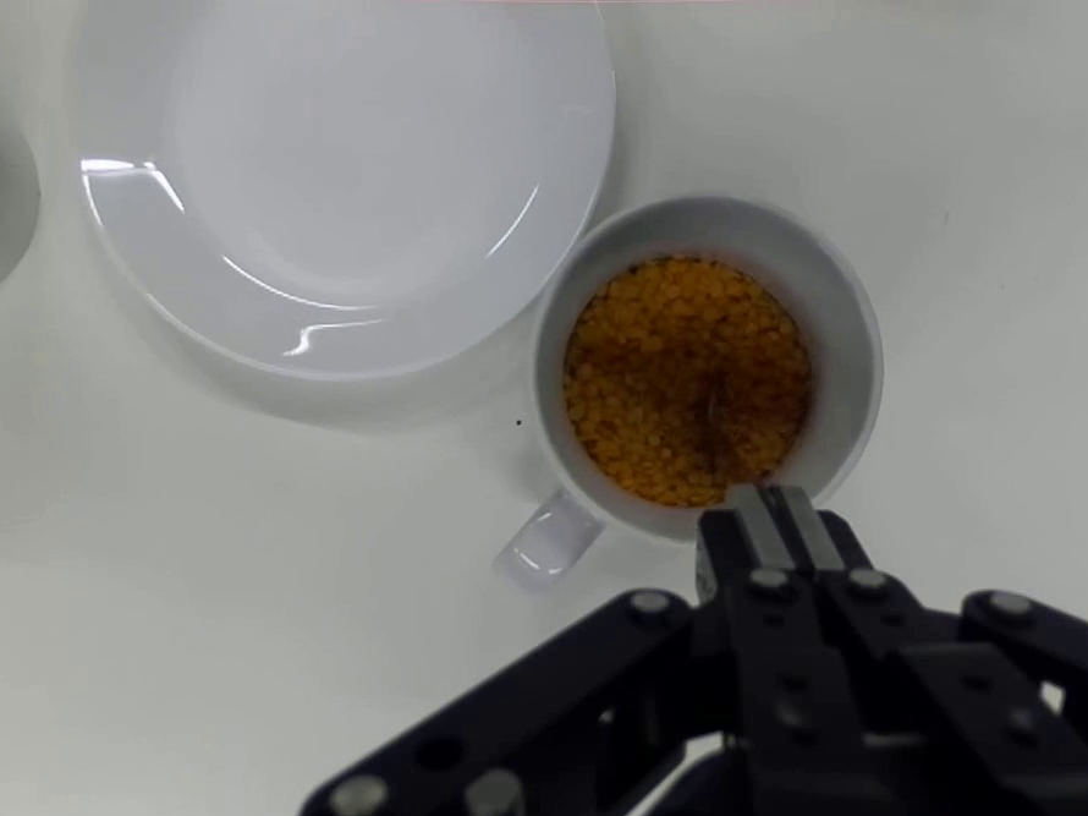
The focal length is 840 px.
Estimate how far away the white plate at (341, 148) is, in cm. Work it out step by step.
Physical span ≈ 18.0 cm
Edges: (86, 189), (598, 189)
Span in pixels = 598 - 86 = 512 px
Depth = focal length * physical span / span in pixels = 840 * 18.0 / 512 = 29.5 cm
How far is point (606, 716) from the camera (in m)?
0.10
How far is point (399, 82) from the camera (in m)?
0.30
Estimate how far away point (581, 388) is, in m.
0.21
